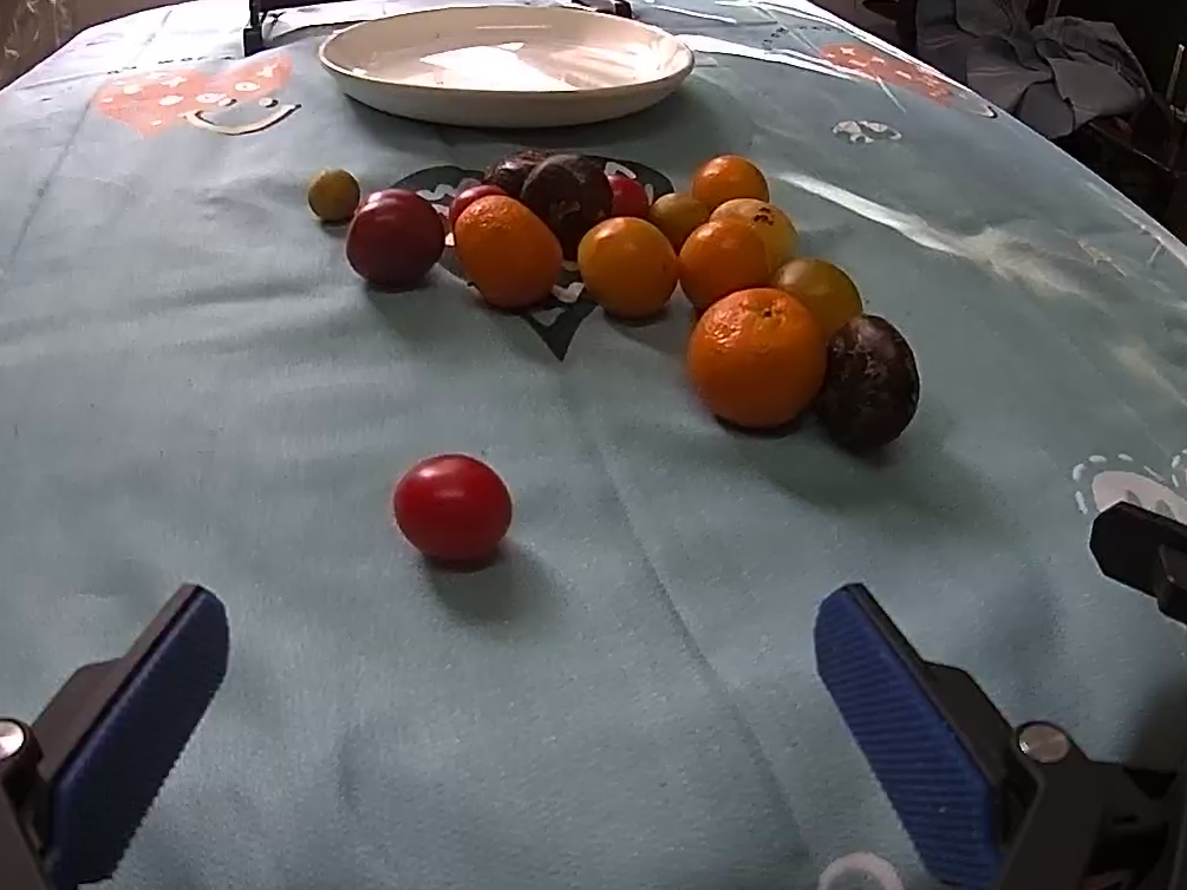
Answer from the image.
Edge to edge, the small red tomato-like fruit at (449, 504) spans 0.030m.
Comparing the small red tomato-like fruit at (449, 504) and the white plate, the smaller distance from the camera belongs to the small red tomato-like fruit.
